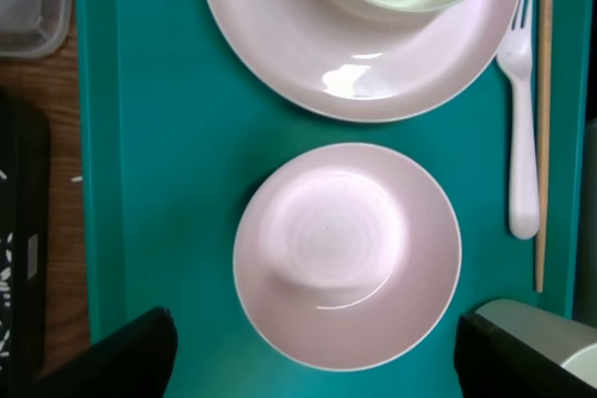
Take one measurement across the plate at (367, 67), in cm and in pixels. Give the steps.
Real span: about 15.3 cm
Edges: (234, 49), (496, 49)
Span in pixels = 496 - 234 = 262 px
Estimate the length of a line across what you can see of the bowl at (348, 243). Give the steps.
Real span: about 11.9 cm
Edges: (234, 256), (460, 256)
Span in pixels = 460 - 234 = 226 px
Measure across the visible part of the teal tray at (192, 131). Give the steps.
Real span: about 30.1 cm
Edges: (85, 190), (578, 190)
Span in pixels = 578 - 85 = 493 px
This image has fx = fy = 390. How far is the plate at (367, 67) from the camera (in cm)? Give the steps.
Depth = focal length * real span / span in pixels = 390 * 15.3 / 262 = 22.8 cm
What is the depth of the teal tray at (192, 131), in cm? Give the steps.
Depth = focal length * real span / span in pixels = 390 * 30.1 / 493 = 23.8 cm
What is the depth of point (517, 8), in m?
0.243
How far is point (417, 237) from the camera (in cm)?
23.4
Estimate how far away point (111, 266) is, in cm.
22.1
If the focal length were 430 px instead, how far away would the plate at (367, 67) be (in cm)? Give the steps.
Depth = focal length * real span / span in pixels = 430 * 15.3 / 262 = 25.1 cm
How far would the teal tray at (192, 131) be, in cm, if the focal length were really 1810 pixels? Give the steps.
Depth = focal length * real span / span in pixels = 1810 * 30.1 / 493 = 110.5 cm
